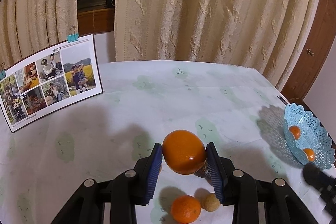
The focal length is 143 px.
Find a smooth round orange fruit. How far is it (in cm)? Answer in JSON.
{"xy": [184, 151], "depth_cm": 10.8}
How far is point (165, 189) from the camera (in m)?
0.182
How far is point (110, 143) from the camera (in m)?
0.217
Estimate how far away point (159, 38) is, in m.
0.516
